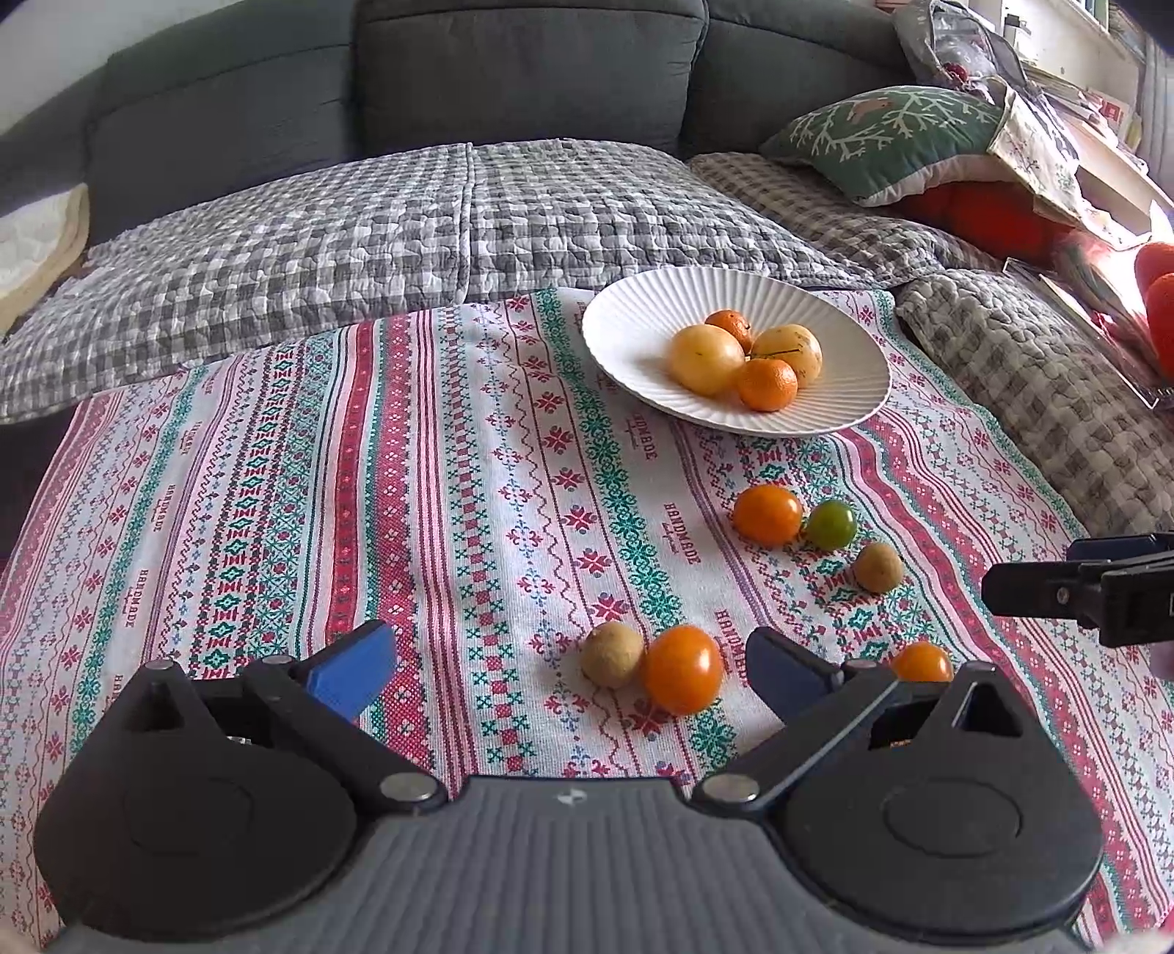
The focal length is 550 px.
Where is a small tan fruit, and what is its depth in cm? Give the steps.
Pixel: (609, 657)
Edge pixels: (597, 684), (626, 625)
Apparent size = √((626 − 597)² + (684 − 625)²) = 66 px
Real size ≈ 2.7 cm
Depth = focal length × real size / apparent size = 550 × 2.7 / 66 = 22.5 cm
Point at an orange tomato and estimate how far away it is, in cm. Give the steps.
Pixel: (682, 671)
Edge pixels: (656, 703), (711, 637)
Apparent size = √((711 − 656)² + (703 − 637)²) = 86 px
Real size ≈ 3.3 cm
Depth = focal length × real size / apparent size = 550 × 3.3 / 86 = 21.1 cm
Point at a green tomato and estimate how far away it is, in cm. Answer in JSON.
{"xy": [829, 528], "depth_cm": 25.7}
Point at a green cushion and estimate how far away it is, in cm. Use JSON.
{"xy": [890, 144], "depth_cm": 45.2}
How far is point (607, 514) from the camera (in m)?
0.285
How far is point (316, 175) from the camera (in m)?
0.658
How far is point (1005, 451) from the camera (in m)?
0.315
